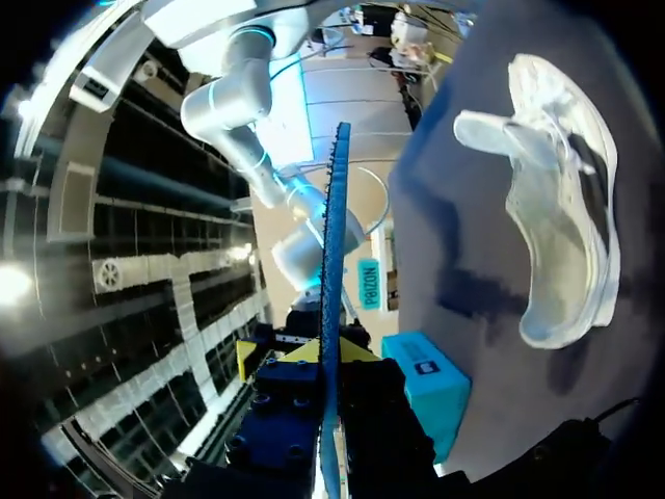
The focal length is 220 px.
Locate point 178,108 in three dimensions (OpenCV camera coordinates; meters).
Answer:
(-3.659, -3.506, 3.422)

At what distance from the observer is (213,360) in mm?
4634

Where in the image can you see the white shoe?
(561, 218)

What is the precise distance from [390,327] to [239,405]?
5.762 m

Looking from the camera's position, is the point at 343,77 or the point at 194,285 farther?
the point at 194,285

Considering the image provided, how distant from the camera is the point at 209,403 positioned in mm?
4019

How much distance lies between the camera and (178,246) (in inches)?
162.87

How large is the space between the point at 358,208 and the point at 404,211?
1385mm

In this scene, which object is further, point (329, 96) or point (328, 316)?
point (329, 96)

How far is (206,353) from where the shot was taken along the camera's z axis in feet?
14.506

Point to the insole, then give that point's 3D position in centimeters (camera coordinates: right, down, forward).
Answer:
(333,301), at (0.1, 1.9, 8.8)

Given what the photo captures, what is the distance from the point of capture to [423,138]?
513mm

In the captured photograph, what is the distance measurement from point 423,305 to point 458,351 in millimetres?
258

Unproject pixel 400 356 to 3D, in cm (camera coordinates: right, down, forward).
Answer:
(19.0, 27.5, 53.1)

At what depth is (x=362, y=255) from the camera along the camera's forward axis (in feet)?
7.469

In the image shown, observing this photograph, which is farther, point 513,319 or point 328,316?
point 513,319

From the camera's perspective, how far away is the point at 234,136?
39.1 centimetres

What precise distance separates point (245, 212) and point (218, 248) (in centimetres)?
164.4

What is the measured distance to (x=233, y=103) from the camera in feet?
0.982
